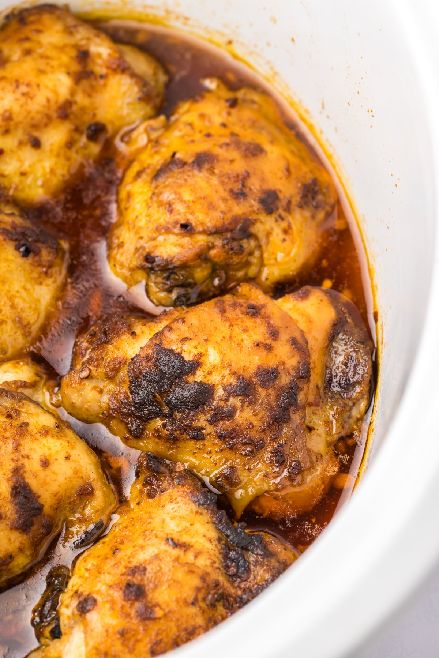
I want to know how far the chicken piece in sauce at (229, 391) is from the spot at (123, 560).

74 millimeters

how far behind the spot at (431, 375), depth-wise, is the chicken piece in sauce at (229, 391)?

65 millimeters

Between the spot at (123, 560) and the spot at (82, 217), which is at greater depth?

the spot at (82, 217)

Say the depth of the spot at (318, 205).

408 millimeters

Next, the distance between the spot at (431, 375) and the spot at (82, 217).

199 millimeters

